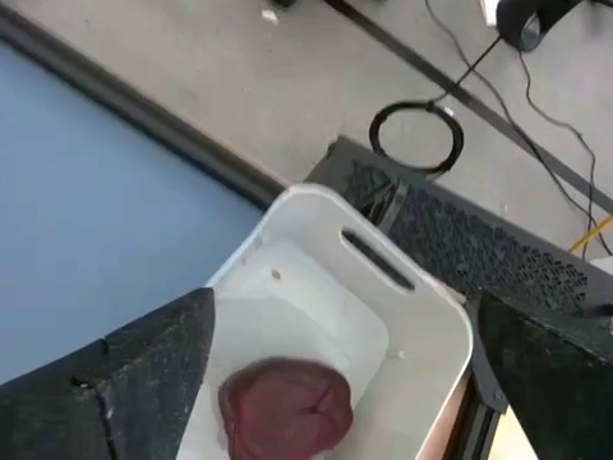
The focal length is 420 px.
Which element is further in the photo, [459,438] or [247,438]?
[459,438]

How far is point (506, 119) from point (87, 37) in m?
1.436

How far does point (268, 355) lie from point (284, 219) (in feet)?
0.300

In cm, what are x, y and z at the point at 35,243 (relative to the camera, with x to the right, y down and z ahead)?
(-16.4, 0.8, 24.6)

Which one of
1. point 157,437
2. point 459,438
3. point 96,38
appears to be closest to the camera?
point 157,437

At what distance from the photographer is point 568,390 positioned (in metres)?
0.074

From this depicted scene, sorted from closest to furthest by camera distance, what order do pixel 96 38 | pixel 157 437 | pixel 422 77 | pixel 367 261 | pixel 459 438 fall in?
pixel 157 437
pixel 367 261
pixel 459 438
pixel 96 38
pixel 422 77

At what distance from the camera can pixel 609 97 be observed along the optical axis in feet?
5.880

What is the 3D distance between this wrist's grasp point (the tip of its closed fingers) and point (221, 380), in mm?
174

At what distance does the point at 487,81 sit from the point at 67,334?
5.630ft

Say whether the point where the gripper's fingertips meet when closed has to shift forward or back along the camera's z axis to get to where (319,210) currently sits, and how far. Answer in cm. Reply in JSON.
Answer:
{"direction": "forward", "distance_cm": 12.3}

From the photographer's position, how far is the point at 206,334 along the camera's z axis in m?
0.099

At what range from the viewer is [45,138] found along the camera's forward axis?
264mm

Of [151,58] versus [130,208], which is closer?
[130,208]

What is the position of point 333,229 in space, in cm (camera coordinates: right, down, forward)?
(1.6, 0.0, 24.4)

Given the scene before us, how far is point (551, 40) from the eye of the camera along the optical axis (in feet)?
5.853

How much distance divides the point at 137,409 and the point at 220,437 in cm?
20.3

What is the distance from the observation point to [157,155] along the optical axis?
284 mm

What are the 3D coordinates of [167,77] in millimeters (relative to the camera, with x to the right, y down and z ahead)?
(-401, -442, 1190)

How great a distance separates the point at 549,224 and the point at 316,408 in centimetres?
152.9

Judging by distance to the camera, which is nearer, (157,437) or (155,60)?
(157,437)

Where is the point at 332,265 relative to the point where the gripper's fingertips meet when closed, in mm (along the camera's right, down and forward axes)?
(8, 4, 168)

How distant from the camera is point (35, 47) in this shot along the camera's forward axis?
10.49 inches

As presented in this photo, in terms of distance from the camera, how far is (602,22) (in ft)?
6.364

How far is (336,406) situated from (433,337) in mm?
74

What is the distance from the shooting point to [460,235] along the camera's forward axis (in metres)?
0.651

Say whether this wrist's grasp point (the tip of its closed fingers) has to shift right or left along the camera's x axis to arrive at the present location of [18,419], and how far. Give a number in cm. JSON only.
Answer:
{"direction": "left", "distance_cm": 4.1}
